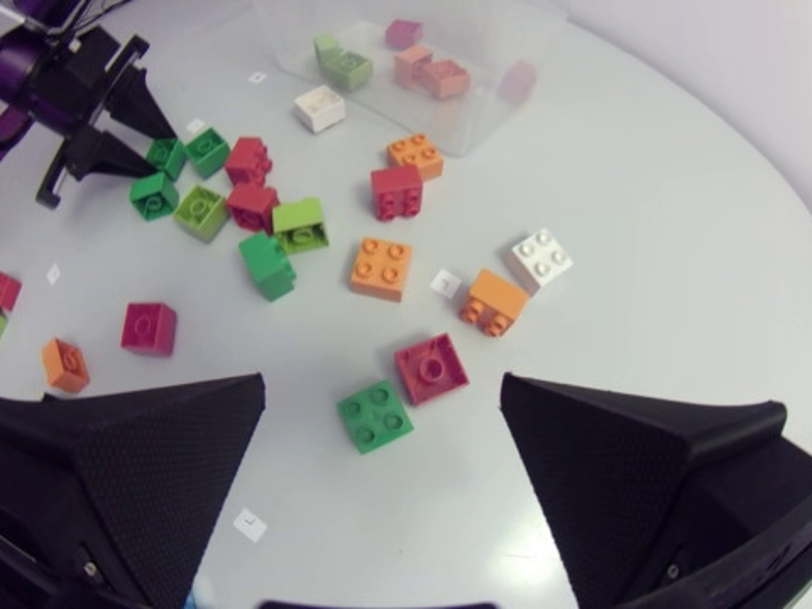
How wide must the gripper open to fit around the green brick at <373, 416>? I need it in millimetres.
Close to 32 mm.
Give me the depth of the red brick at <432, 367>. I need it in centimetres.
21.1 cm, roughly.
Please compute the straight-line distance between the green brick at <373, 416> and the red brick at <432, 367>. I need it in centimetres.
About 4.3 cm apart.
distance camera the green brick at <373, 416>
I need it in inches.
7.7 in or so.
